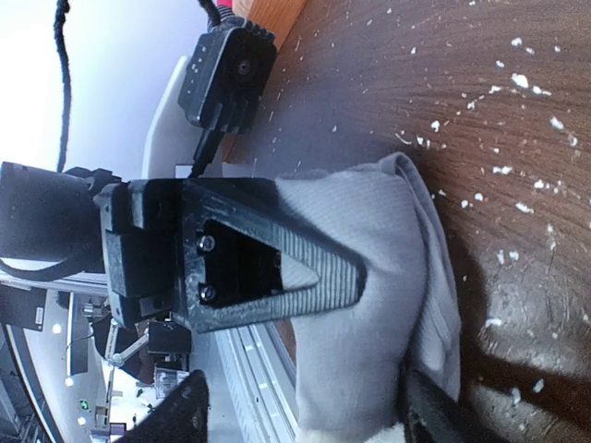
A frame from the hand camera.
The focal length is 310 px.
<question>Say the depth of the surface at 303,157. (in millimeters)</question>
<answer>~224 millimeters.</answer>
<question>Let me know the depth of the surface at 477,161. (in millimeters)</question>
<answer>~92 millimeters.</answer>
<question>How far away does the surface at 259,151 sit from the point where this was shot (millimeters)?</question>
<answer>~335 millimeters.</answer>
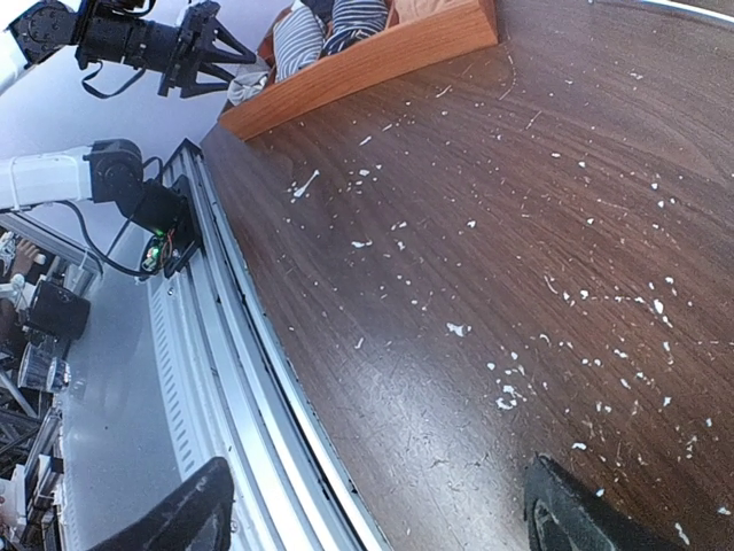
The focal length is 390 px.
<question>Say the depth of the surface at 75,216. (in millimeters)</question>
<answer>~608 millimeters.</answer>
<question>Let me know the depth of the surface at 34,302. (in millimeters)</question>
<answer>~514 millimeters.</answer>
<question>How far away does the surface at 474,502 sit from the point where this was shot (millimeters)?</question>
<answer>~165 millimeters.</answer>
